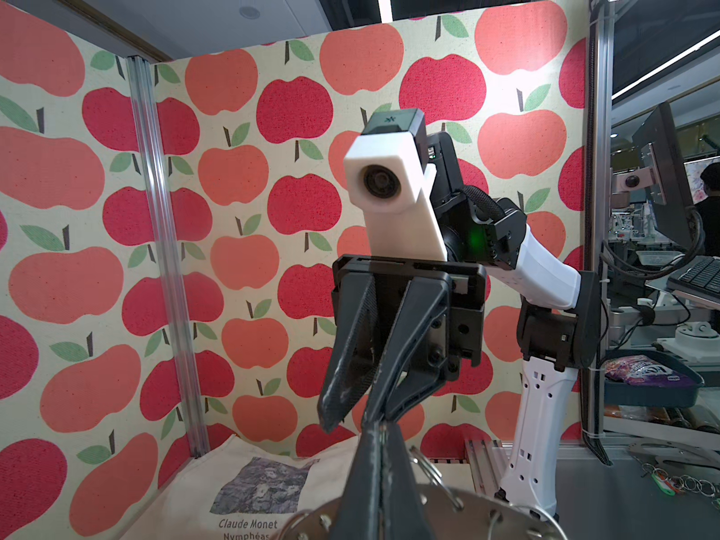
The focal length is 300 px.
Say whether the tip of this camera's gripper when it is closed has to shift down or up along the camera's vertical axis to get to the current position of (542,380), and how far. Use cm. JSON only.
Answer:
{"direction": "down", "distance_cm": 10.1}

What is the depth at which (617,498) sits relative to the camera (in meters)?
0.564

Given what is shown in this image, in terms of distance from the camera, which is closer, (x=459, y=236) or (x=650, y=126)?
(x=459, y=236)

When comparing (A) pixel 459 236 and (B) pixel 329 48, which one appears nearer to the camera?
(A) pixel 459 236

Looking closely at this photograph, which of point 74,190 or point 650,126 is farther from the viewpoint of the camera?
point 74,190

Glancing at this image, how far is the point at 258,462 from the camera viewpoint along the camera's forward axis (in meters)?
0.698

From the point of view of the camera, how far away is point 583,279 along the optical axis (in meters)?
0.418

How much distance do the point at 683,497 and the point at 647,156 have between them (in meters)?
0.620

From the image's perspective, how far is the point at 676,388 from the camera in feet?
2.129

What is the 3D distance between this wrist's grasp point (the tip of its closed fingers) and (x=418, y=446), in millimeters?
797

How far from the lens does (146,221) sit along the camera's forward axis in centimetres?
78.5

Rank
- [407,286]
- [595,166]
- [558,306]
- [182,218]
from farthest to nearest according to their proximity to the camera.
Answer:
1. [182,218]
2. [595,166]
3. [558,306]
4. [407,286]

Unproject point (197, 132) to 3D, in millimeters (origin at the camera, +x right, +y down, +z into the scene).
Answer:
(-398, -317, 771)

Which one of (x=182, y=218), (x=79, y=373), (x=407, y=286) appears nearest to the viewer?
(x=407, y=286)

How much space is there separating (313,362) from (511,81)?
2.537 ft

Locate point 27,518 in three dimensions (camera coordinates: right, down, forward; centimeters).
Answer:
(-54.4, 38.3, 54.4)

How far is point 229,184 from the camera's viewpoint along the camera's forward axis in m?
0.775

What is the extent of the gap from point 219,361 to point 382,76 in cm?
79.2

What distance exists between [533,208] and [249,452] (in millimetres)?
847

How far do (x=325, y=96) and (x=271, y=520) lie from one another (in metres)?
0.796

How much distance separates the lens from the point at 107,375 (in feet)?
2.237

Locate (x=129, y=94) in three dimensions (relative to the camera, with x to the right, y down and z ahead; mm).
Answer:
(-545, -392, 753)

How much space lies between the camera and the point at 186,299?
0.850 metres

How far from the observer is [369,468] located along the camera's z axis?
0.243ft

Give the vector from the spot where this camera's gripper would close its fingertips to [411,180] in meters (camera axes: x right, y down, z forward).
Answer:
(0.019, -0.089, 0.046)

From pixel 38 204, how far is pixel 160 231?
0.754 ft

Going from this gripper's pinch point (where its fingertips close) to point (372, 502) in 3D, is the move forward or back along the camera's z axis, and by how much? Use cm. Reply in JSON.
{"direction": "back", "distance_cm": 2.9}
